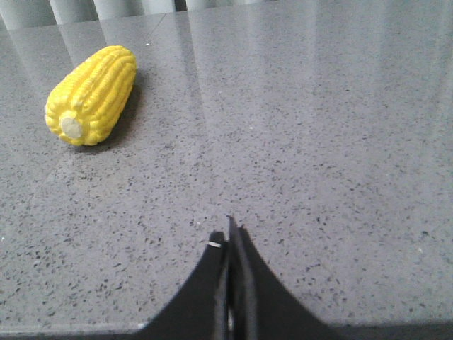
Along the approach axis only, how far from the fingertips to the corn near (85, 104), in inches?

6.0 inches

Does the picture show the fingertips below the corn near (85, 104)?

yes

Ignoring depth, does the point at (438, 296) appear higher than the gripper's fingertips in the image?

no

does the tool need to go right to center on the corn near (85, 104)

no

